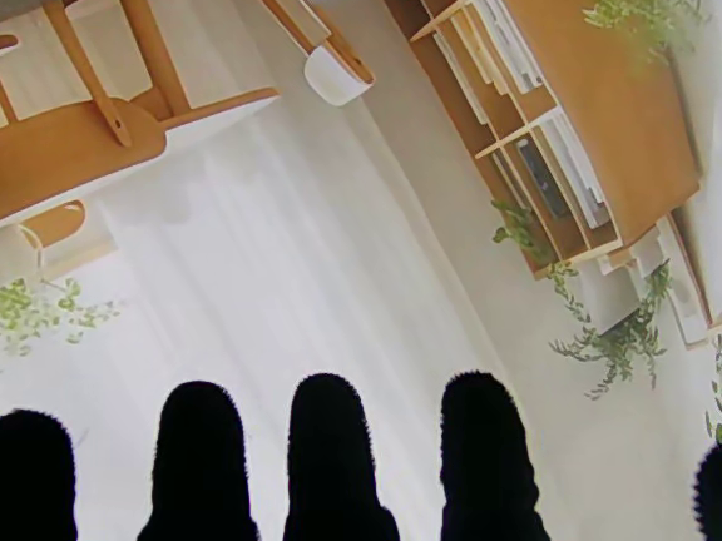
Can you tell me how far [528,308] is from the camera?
0.57 metres

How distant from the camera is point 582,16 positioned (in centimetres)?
66.6

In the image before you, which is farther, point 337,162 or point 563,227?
point 563,227

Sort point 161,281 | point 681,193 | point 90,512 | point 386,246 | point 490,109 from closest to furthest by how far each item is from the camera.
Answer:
point 90,512, point 161,281, point 386,246, point 490,109, point 681,193

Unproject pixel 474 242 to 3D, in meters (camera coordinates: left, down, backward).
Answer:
(-0.093, -0.022, -0.563)

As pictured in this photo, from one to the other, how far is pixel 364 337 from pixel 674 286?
0.36 meters

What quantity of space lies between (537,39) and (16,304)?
48.8 centimetres

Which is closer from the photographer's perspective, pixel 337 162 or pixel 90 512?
pixel 90 512

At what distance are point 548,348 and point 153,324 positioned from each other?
31.8 centimetres

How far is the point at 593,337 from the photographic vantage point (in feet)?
1.95

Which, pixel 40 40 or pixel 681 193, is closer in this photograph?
pixel 40 40

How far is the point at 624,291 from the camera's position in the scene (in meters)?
0.62

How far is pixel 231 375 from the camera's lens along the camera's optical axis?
0.47 metres

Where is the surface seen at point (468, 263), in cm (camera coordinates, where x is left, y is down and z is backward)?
(-8.7, -0.5, -55.6)

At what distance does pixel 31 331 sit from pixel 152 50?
217mm

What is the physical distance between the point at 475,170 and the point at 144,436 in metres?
0.34

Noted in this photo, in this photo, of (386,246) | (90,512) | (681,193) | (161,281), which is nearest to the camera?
(90,512)

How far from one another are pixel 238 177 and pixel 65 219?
0.12m

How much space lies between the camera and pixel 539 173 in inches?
23.86

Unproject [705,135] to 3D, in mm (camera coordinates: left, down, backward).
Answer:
(-360, -140, -723)

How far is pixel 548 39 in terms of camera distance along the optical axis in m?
0.64

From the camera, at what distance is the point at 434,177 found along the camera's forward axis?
56.5cm

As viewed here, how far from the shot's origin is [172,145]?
1.631 ft
